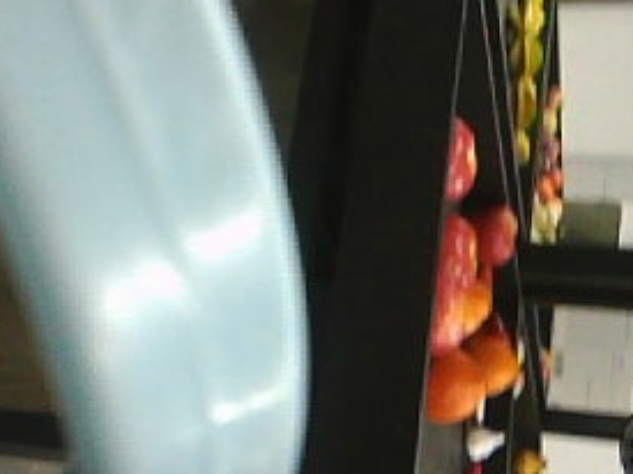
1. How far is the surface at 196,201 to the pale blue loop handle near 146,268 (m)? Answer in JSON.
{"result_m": 0.005}
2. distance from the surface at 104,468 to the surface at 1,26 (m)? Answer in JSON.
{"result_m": 0.031}
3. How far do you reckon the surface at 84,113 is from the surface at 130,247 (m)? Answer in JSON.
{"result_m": 0.008}
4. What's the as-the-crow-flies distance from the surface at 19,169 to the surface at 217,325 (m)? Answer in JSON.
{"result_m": 0.016}
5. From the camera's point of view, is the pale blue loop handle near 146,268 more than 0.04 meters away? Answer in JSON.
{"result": true}
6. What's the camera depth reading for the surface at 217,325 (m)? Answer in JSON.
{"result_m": 0.069}
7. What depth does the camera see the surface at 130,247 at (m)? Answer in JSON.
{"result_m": 0.065}
